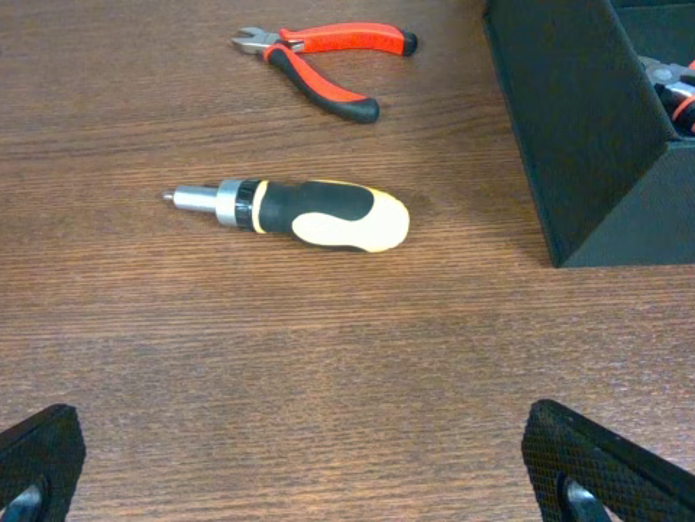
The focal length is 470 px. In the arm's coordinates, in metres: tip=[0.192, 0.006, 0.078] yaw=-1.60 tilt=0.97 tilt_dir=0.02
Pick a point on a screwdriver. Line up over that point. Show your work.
Screwdriver: pixel (339, 215)
Spot straight below the gripper: (320, 473)
Gap right in the picture ≈ 0.009 m
Gap up in the picture ≈ 0.096 m
Picture right, in the arm's axes = (cos(yaw), sin(yaw)) = (cos(-1.60), sin(-1.60)) = (-0.029, -1.000)
Picture up, in the arm's axes = (-sin(yaw), cos(yaw)) = (1.000, -0.029)
Move = gap right * picture right + gap up * picture up = 0.009 * (-0.029, -1.000) + 0.096 * (1.000, -0.029) = (0.096, -0.012) m
Goal = tip + move = (0.192, 0.006) + (0.096, -0.012) = (0.288, -0.006) m
Length of the move = sqrt(0.096^2 + (-0.012)^2) = 0.097 m
Lined up to begin with (within 0.02 m)? 0.097 >= 0.02, so no
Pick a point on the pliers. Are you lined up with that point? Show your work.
Pliers: pixel (339, 36)
Spot straight below the gripper: (320, 473)
Gap right in the picture ≈ 0.012 m
Gap up in the picture ≈ 0.237 m
Picture right, in the arm's axes = (cos(yaw), sin(yaw)) = (cos(-1.60), sin(-1.60)) = (-0.029, -1.000)
Picture up, in the arm's axes = (-sin(yaw), cos(yaw)) = (1.000, -0.029)
Move = gap right * picture right + gap up * picture up = 0.012 * (-0.029, -1.000) + 0.237 * (1.000, -0.029) = (0.237, -0.019) m
Goal = tip + move = (0.192, 0.006) + (0.237, -0.019) = (0.429, -0.013) m
Length of the move = sqrt(0.237^2 + (-0.019)^2) = 0.238 m
Lined up (within 0.02 m)? 0.238 >= 0.02, so no
